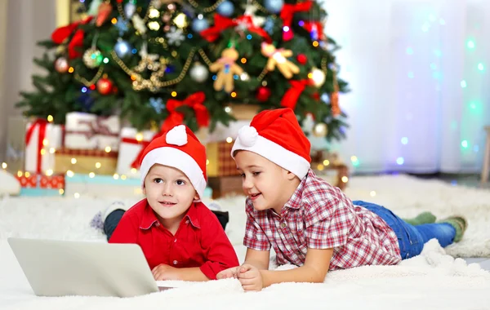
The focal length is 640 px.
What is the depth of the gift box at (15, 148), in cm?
397.9
